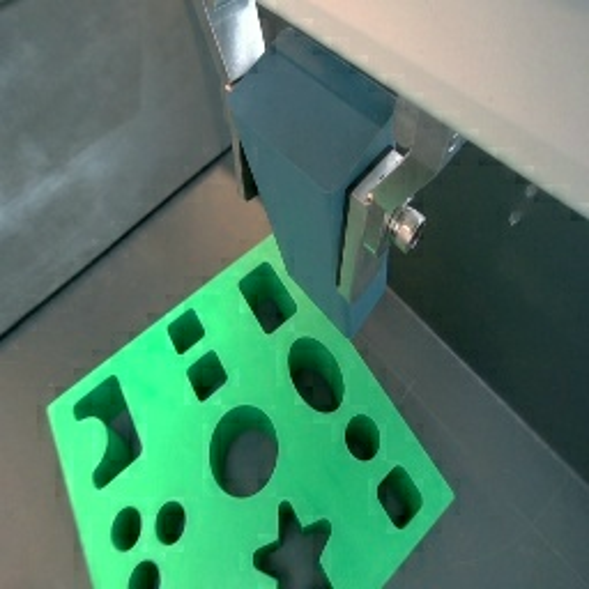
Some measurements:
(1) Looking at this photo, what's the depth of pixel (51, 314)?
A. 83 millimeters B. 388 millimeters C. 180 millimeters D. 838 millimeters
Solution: B. 388 millimeters
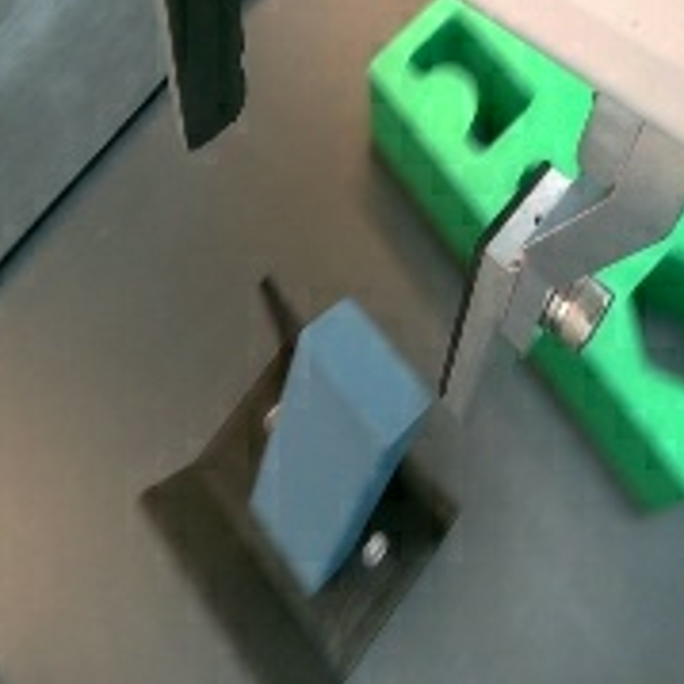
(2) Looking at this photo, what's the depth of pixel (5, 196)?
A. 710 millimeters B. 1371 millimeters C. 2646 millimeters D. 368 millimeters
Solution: D. 368 millimeters
